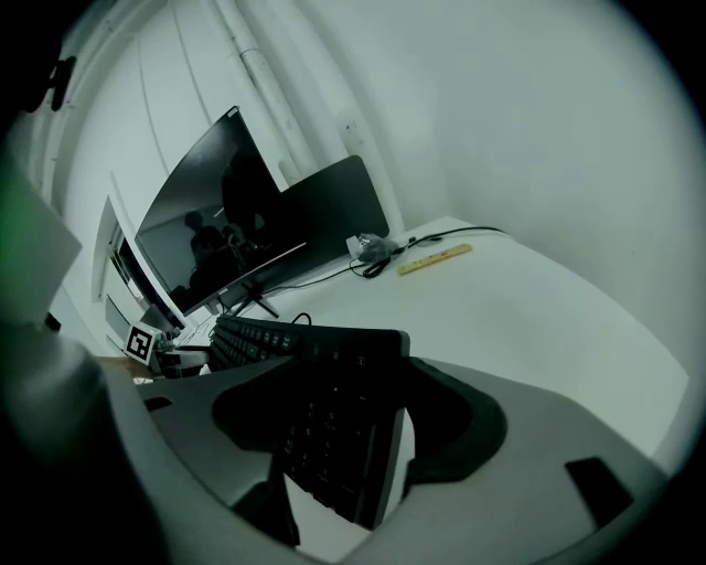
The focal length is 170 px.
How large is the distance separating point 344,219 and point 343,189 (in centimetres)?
8.0

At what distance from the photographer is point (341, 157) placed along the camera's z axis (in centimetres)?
48.5

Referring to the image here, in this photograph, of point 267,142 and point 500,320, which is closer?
point 500,320

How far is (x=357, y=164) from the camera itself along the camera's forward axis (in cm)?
38.0

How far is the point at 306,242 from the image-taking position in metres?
0.363

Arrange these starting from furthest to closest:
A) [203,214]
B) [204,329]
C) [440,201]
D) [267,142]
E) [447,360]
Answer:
[204,329]
[440,201]
[267,142]
[203,214]
[447,360]

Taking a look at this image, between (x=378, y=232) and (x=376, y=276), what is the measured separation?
17.5 cm

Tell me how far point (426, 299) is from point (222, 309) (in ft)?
2.489

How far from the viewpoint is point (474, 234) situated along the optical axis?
12.35 inches

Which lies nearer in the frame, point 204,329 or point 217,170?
point 217,170

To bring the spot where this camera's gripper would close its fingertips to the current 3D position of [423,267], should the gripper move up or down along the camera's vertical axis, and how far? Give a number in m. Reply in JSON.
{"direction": "up", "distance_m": 0.072}

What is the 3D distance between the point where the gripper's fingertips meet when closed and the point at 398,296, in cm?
18.4

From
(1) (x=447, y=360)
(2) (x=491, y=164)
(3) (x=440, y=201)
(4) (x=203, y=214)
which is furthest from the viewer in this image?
(3) (x=440, y=201)

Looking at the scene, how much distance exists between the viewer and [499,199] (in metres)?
0.261

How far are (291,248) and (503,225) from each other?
1.563 ft

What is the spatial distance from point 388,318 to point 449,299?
3.61 inches

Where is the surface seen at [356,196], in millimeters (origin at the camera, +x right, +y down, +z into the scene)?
(9, -215, 419)

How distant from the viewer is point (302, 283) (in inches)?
19.40

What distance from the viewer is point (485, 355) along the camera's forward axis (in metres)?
0.134

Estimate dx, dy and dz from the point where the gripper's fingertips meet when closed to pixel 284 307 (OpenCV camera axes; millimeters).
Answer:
(-175, 25, 309)

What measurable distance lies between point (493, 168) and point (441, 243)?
0.192m

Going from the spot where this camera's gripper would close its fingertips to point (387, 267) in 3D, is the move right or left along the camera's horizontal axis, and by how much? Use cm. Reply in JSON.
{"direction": "right", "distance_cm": 8.2}

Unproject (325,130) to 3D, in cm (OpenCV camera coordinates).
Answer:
(-9.1, -48.4, 44.3)

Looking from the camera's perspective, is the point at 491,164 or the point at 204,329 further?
the point at 204,329

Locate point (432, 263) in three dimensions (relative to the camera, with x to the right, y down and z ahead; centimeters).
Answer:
(15.1, -2.7, 30.0)

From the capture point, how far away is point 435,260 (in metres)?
0.297

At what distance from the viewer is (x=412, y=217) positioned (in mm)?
528
